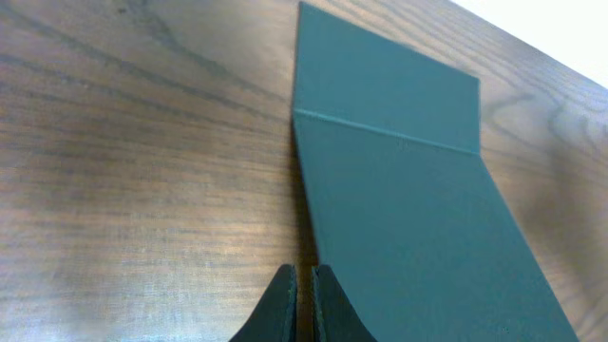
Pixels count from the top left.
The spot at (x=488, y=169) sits 30.4 cm from the camera.
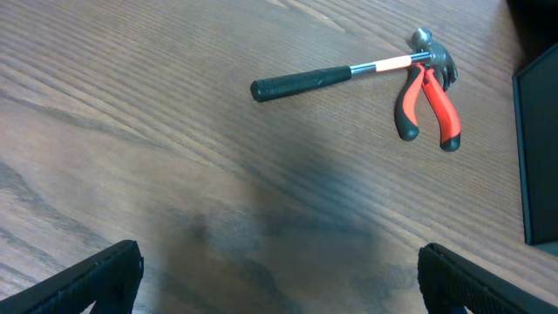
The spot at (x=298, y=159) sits 20.3 cm from the camera.
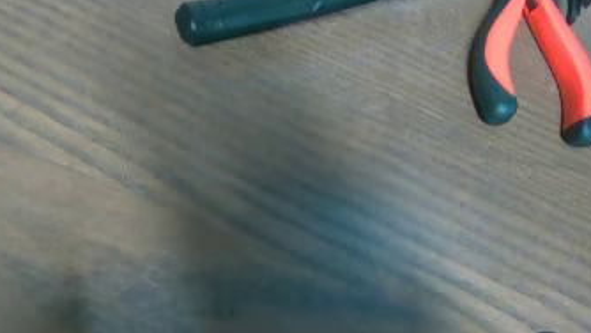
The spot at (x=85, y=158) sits 18.6 cm from the camera.
